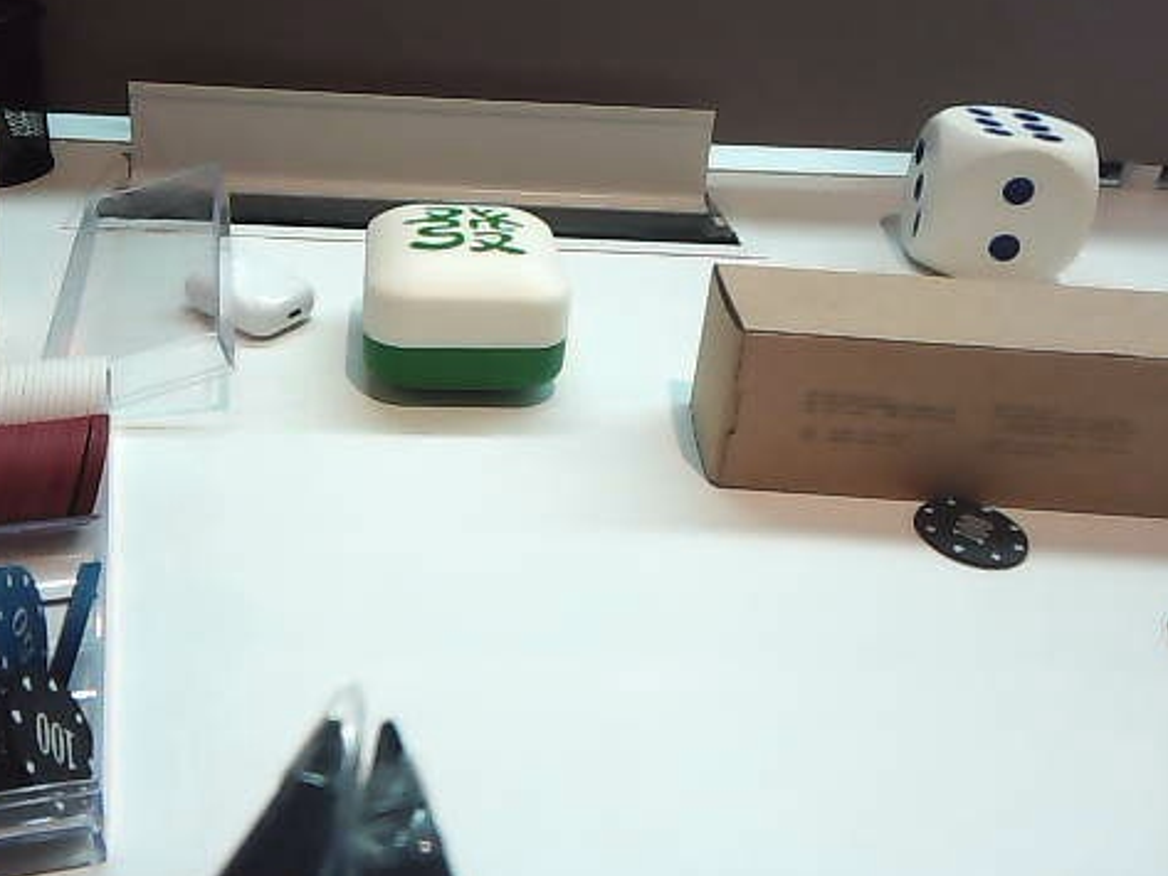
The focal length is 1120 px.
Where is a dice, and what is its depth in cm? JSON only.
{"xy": [1003, 178], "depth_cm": 59.1}
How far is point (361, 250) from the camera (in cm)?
61.5
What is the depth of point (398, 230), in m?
0.481
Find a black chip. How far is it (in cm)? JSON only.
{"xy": [976, 536], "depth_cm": 40.5}
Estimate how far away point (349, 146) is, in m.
0.711
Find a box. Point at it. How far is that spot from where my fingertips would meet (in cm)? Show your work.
Where the fingertips would meet: pixel (353, 768), depth: about 9.5 cm
Box: pixel (1038, 396), depth: about 40.7 cm
Forward = object depth - fingertip depth = 40.7 - 9.5 = 31.2 cm
Right of the fingertips: about 21.7 cm
Down from the fingertips: about -1.0 cm
Total distance = sqrt(forward^2 + right^2 + down^2) = sqrt(31.2^2 + 21.7^2 + (-1.0)^2) = 38.0 cm
